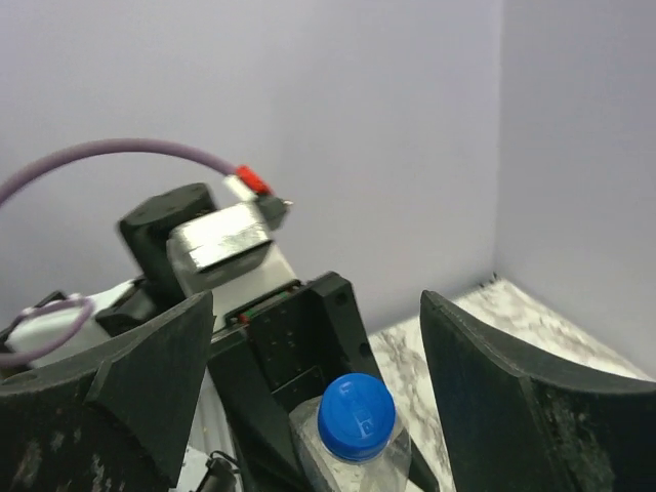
Side of the bottle the gripper is on (as seen in the image): left
The sideways direction that takes the gripper away from the blue cap at (356,409) is left.
